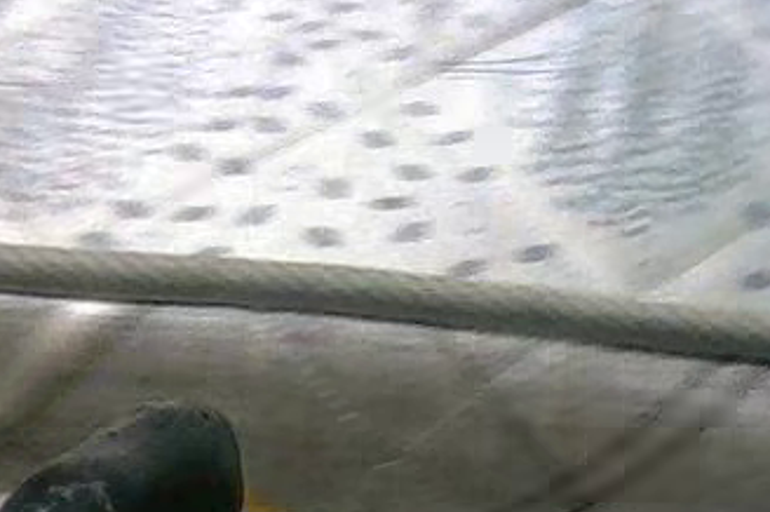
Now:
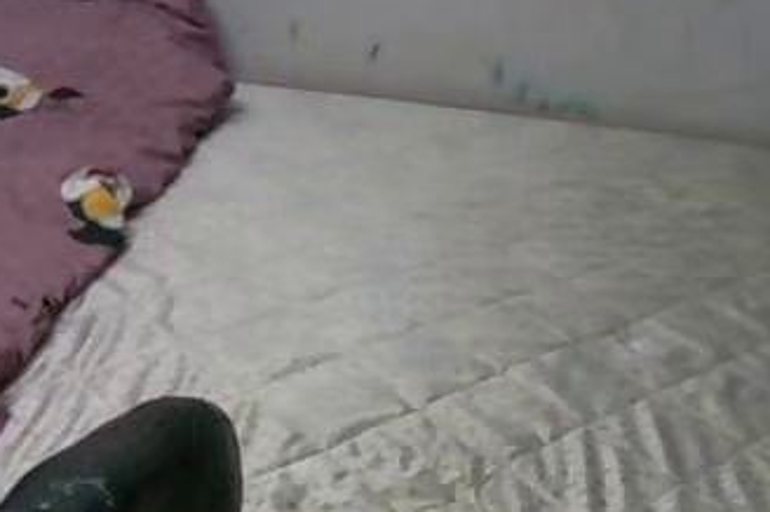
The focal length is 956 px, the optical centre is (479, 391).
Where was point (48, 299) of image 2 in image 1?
out of view
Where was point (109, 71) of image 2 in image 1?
out of view
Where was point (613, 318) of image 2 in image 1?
out of view
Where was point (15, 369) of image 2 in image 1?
out of view
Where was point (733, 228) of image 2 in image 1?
out of view
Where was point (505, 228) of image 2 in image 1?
out of view
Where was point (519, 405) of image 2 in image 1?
out of view
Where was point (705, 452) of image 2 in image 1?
out of view
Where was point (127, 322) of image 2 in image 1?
out of view
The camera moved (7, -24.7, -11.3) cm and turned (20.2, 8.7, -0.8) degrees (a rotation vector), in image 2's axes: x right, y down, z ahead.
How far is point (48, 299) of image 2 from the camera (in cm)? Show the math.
Same point in image 1: out of view, so can't triangulate
Estimated depth ≈ 80.8 cm
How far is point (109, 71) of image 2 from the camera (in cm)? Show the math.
Same point in image 1: out of view, so can't triangulate
Estimated depth ≈ 115.7 cm
